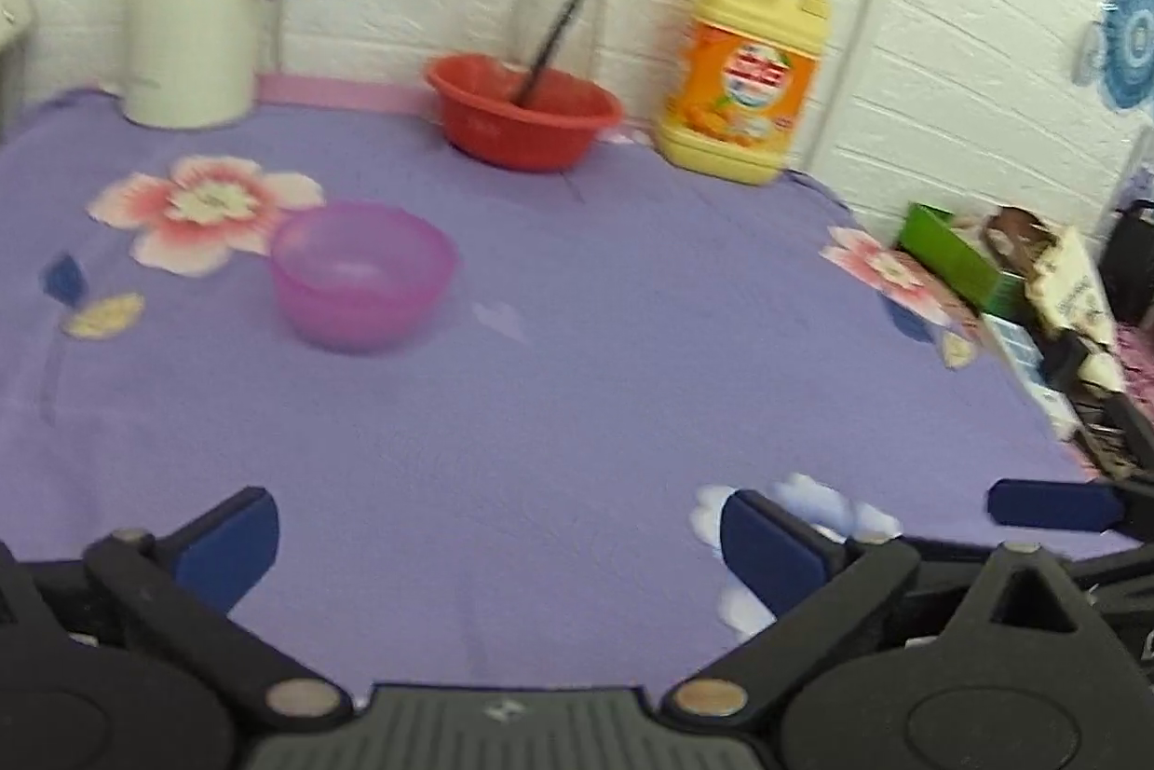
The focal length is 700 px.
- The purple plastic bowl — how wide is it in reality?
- That'd be about 9.2cm.
